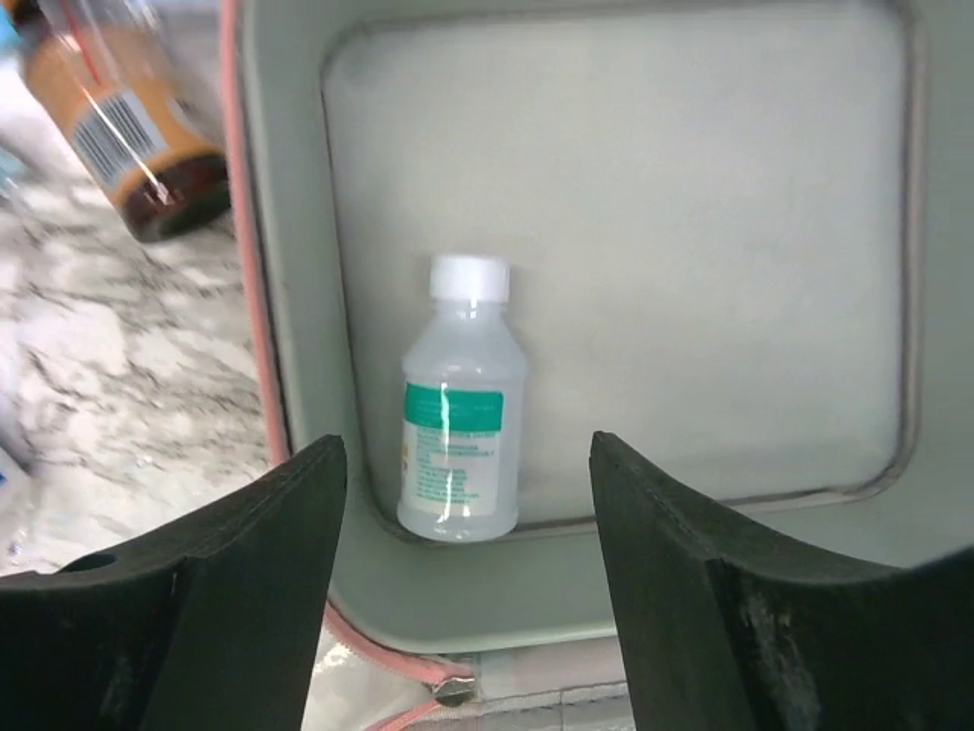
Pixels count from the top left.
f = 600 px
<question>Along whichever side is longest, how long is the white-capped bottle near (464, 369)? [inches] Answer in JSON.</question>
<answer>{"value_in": 3.9}</answer>
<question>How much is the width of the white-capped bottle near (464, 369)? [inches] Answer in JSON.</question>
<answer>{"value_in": 1.6}</answer>
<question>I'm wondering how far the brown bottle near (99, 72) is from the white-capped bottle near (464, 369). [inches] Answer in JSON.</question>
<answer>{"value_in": 5.9}</answer>
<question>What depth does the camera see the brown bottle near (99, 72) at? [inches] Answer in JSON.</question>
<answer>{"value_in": 7.4}</answer>
